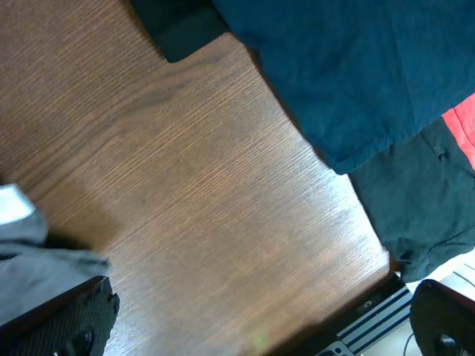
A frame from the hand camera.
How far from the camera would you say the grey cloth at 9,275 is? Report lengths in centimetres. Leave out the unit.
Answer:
25.5
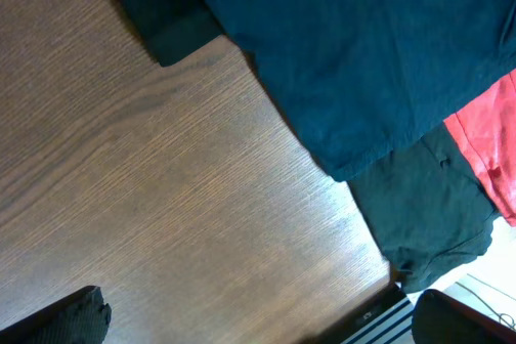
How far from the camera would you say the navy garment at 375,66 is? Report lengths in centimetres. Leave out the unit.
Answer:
26.0
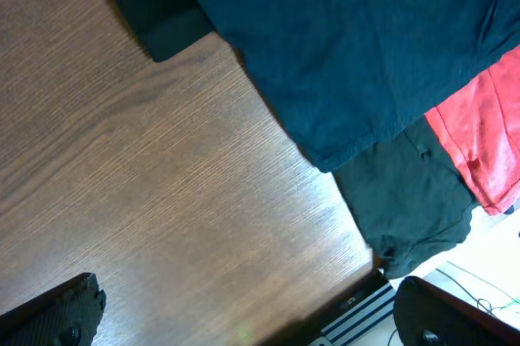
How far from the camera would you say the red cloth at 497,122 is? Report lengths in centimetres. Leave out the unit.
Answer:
31.5
